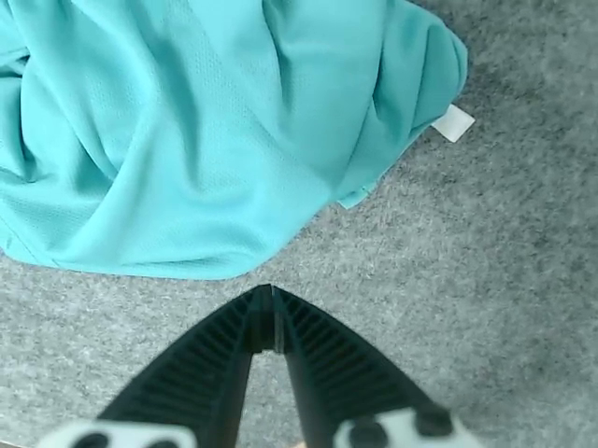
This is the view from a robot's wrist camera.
Operator: gripper aperture needed for the small white tag?
Robot: 0.011m
Operator: In the actual world, the teal shirt at 179,133 is how far from the small white tag at 455,121?
a. 0.110m
b. 0.206m
Robot: a.
Operator: Camera-to-small white tag range?
a. 0.174m
b. 0.281m
Robot: a.
